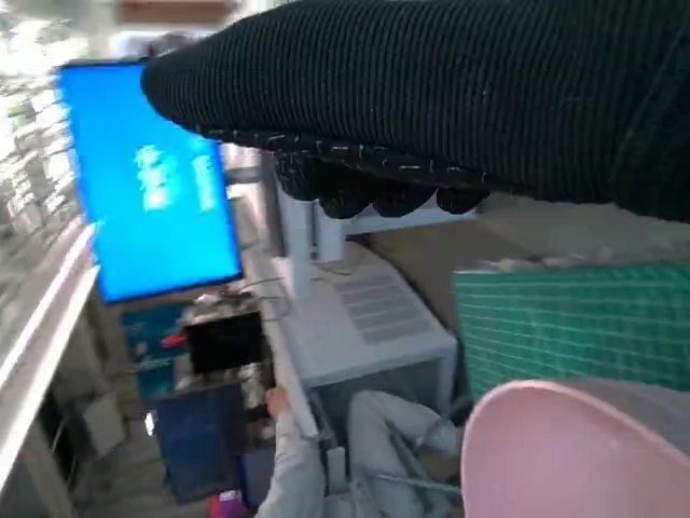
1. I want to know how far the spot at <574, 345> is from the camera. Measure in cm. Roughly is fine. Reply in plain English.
The camera is separated from the spot at <574, 345> by 33 cm.
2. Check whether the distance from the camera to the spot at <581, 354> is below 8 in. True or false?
False.
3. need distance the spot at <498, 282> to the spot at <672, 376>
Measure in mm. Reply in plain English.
As the crow flies, the spot at <498, 282> to the spot at <672, 376> is 169 mm.
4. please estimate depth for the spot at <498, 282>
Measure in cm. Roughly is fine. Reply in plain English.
From the viewpoint of this photo, the spot at <498, 282> is 41 cm away.
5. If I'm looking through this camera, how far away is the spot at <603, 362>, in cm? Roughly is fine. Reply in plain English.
In this image, the depth of the spot at <603, 362> is roughly 30 cm.
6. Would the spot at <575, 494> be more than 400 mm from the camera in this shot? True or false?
False.
